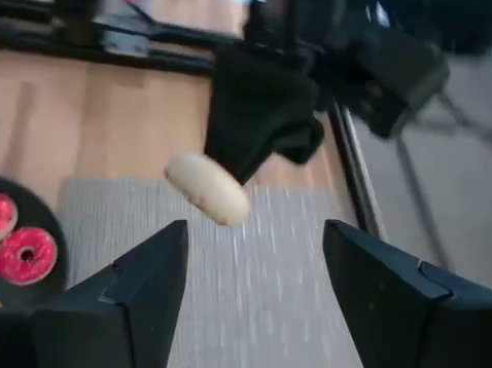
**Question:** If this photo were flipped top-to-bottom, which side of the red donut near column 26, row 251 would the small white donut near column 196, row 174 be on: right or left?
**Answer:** Right

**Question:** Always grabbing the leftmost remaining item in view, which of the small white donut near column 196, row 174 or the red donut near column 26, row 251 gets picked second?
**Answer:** The small white donut

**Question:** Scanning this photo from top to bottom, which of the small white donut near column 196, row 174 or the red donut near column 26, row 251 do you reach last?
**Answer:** The red donut

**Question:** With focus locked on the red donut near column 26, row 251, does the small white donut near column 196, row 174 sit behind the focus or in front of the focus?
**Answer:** In front of the focus

